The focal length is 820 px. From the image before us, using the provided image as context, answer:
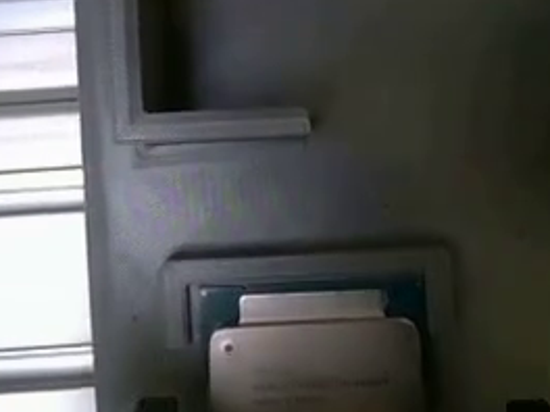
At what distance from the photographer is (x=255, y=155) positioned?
0.172 meters

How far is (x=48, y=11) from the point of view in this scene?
17.6 centimetres

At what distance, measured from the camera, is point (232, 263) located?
0.164 m

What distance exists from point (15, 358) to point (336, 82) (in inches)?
3.65

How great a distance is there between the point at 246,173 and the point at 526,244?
6.1 cm

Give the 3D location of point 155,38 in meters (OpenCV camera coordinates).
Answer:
(-0.022, -0.031, 0.150)

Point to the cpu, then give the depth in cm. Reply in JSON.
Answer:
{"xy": [315, 410], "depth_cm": 16.0}

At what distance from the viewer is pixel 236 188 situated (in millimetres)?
172

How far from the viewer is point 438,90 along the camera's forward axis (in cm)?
17.1

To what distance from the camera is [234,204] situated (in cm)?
17.2

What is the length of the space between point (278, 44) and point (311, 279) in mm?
49

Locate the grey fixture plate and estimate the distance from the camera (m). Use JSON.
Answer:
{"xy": [509, 196], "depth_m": 0.173}

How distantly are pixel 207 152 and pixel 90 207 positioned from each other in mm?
27

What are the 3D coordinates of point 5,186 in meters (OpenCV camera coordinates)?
(-0.059, -0.004, 0.179)

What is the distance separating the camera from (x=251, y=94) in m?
0.172

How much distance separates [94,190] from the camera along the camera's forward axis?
17.2cm
